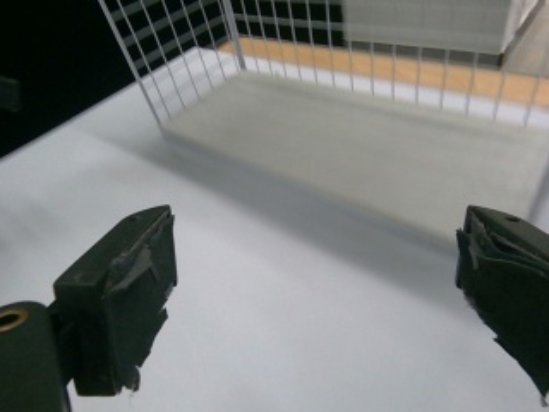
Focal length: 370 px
> distance from the point at <438, 218> to the point at <402, 146>, in metres?
0.099
> Estimate depth: the warm orange strip located at <455, 81>. I need it in metres.
0.441
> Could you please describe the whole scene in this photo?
Two dark, worn gripper fingers are held open above a smooth white surface. Beyond them is a pale, flat board or shelf with a white wire grid standing along its edges. A strip of light wood colour and a dark area can be seen in the background.
> Now find how far the point at <115, 272> is from the warm orange strip located at <455, 81>. I need it in metres.
0.475
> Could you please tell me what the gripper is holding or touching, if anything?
Nothing that can be seen.
> Q: distance between the point at <366, 220> and the point at <292, 265>, in metres?
0.073
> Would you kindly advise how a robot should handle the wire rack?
Approach it slowly and grip a sturdy part of the frame gently, so the thin wires don't bend or snag the fingers.
